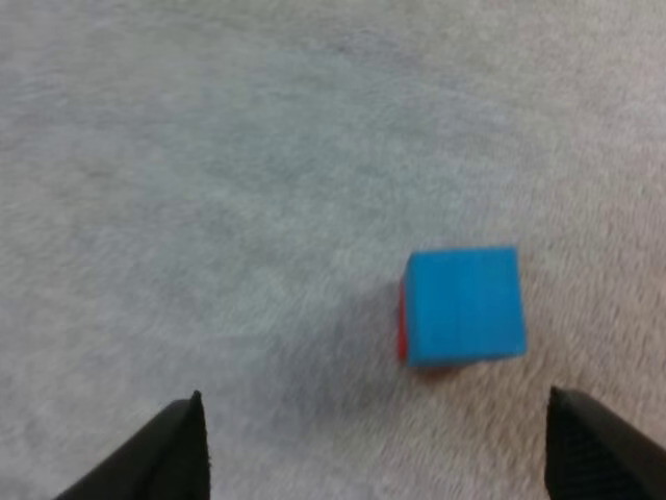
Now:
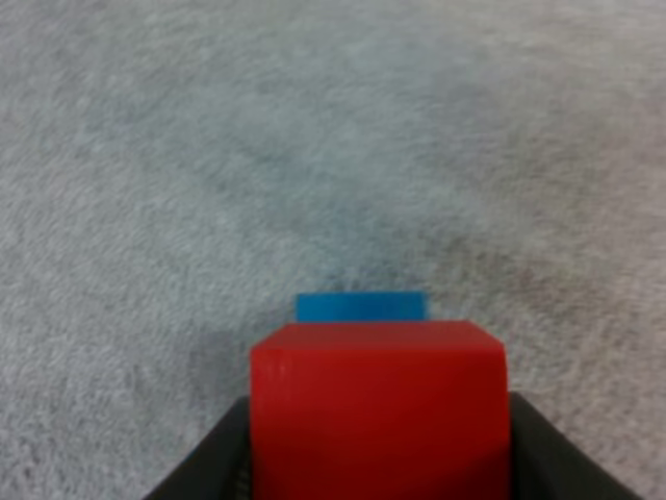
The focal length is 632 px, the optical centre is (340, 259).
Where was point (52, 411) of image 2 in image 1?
out of view
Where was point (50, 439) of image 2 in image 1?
out of view
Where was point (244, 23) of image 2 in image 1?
[84, 85]
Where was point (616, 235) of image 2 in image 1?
[337, 222]
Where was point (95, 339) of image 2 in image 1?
out of view
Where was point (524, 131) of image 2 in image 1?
[277, 154]
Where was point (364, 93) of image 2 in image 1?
[166, 129]
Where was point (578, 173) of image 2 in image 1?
[312, 181]
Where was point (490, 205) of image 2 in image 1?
[252, 203]
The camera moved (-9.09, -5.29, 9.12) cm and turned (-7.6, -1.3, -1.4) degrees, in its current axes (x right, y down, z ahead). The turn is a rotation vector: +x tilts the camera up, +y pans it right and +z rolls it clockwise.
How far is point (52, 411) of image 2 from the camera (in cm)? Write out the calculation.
In image 1: out of view, so can't triangulate
Estimated depth ≈ 22.2 cm
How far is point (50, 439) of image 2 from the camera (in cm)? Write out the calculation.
In image 1: out of view, so can't triangulate
Estimated depth ≈ 22.1 cm
